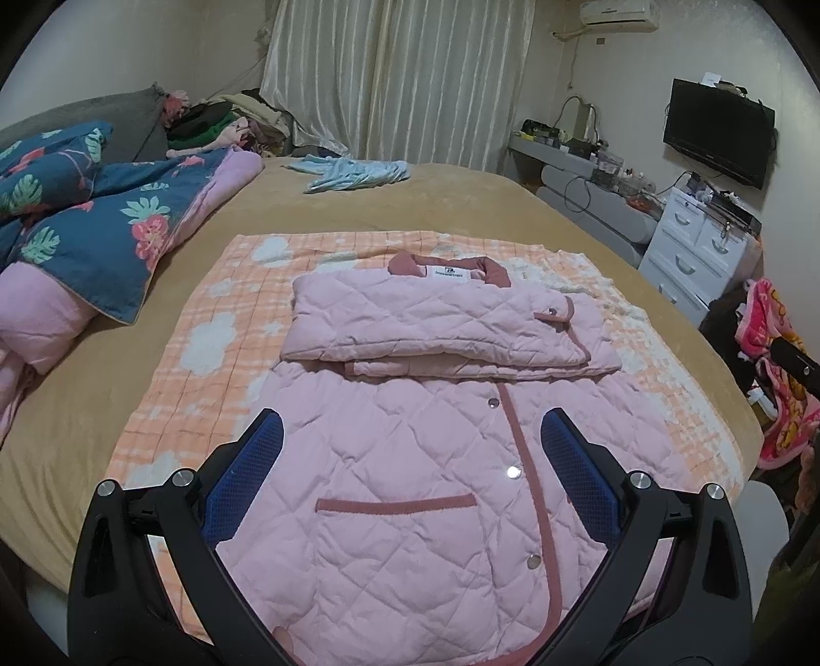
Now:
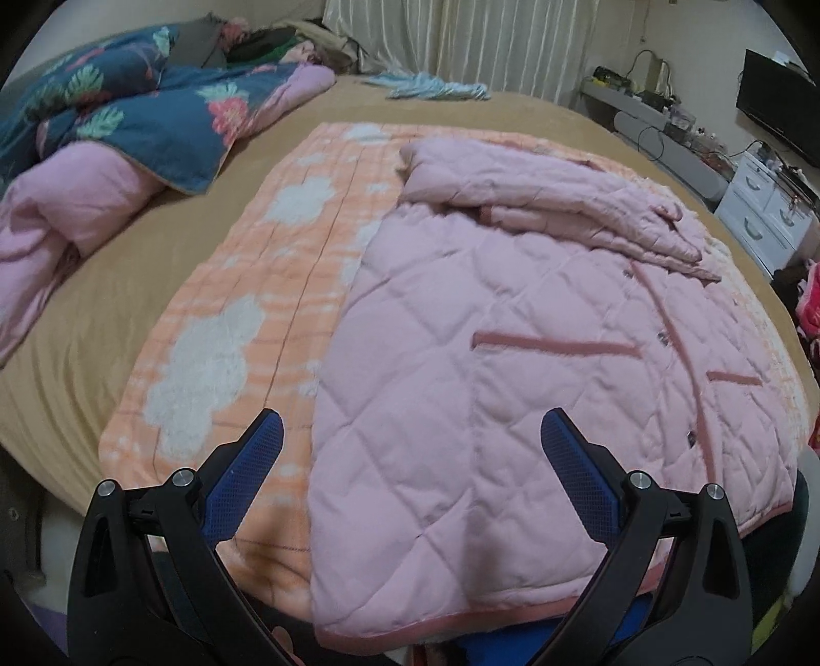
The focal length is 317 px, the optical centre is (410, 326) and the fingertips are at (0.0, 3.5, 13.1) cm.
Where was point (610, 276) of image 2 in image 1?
[466, 415]
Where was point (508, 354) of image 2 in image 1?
[341, 516]
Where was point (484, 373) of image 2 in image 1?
[322, 531]
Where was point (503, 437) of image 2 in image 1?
[336, 574]
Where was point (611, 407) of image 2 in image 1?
[426, 554]
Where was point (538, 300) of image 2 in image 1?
[377, 464]
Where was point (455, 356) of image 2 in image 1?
[301, 520]
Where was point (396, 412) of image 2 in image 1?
[260, 560]
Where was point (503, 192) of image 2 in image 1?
[363, 349]
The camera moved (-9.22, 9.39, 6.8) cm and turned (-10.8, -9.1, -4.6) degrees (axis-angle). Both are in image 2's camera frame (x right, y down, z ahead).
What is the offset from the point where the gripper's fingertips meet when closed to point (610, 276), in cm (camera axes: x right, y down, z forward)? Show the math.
Match in image 1: (466, 415)
Lens distortion: too large to triangulate
Depth: about 27.5 cm
Right of the camera: about 20.6 cm
Down from the camera: about -5.2 cm
From the fingertips = (right, down, depth) - fingertips = (20.6, -5.2, 27.5) - (0.0, 3.5, 13.1) = (20.6, -8.7, 14.4) cm
Between the fingers? no
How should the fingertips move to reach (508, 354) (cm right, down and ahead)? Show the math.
Match in image 1: (341, 516)
Lens distortion: too large to triangulate
Depth: about 19.1 cm
Right of the camera: about 6.1 cm
Down from the camera: about 1.7 cm
From the fingertips = (right, down, depth) - fingertips = (6.1, 1.7, 19.1) - (0.0, 3.5, 13.1) = (6.1, -1.8, 6.0) cm
Between the fingers? no
